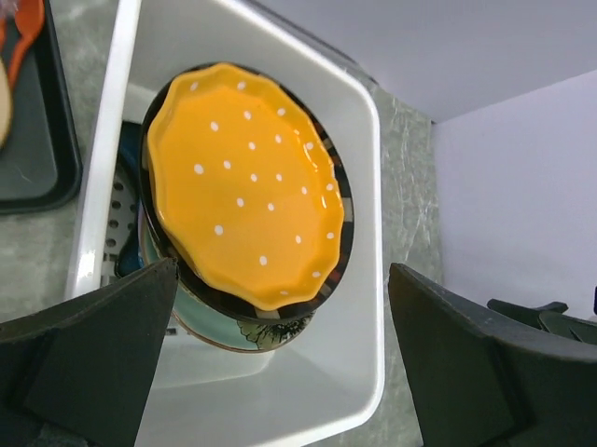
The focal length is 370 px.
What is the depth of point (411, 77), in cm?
73.7
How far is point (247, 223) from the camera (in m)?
0.282
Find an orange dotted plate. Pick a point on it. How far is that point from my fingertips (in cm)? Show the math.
Where the fingertips would meet: pixel (282, 269), depth ≈ 14.9 cm
Orange dotted plate: pixel (247, 200), depth ≈ 28.7 cm
Ahead = object depth − fingertip depth = 28.7 − 14.9 = 13.8 cm
Right of the fingertips ≈ -3.3 cm
Down from the fingertips ≈ -3.7 cm
Straight-line distance = √(ahead² + right² + down²) = √(13.8² + (-3.3)² + (-3.7)²) = 14.7 cm
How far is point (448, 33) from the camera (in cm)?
60.9
